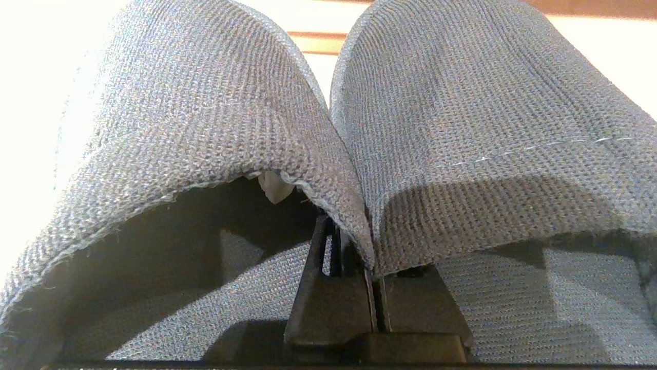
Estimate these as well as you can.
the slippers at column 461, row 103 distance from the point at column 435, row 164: 2.6 centimetres
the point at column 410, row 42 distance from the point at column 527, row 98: 4.8 centimetres
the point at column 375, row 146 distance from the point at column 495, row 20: 6.9 centimetres
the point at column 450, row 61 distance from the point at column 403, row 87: 1.9 centimetres
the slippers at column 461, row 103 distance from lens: 10.7 centimetres
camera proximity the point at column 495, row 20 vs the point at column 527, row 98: the point at column 527, row 98
